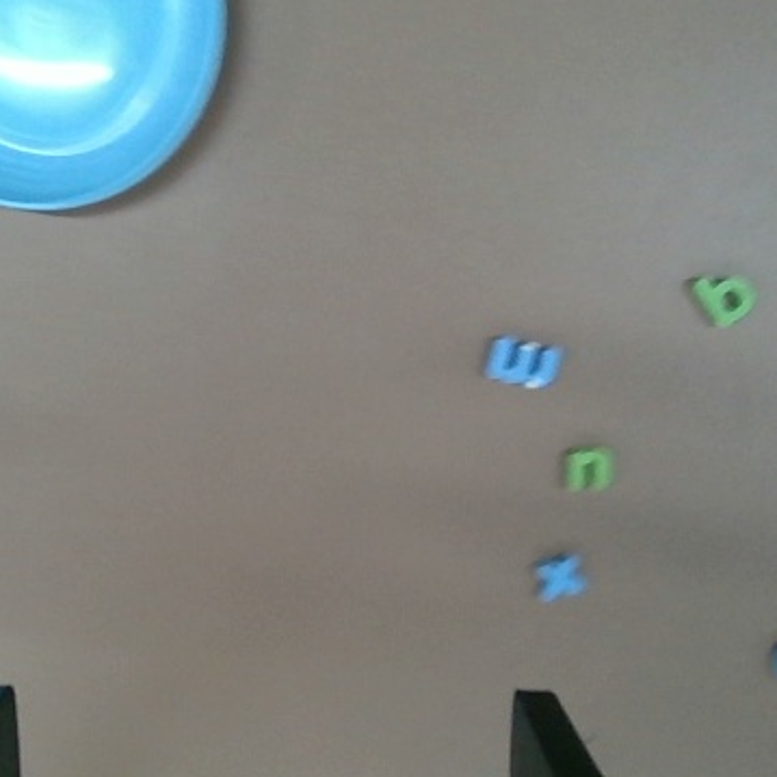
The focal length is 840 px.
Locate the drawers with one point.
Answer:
I don't see the drawers anywhere in the frame.
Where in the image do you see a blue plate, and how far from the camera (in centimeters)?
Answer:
(24, 27), 44.2 cm
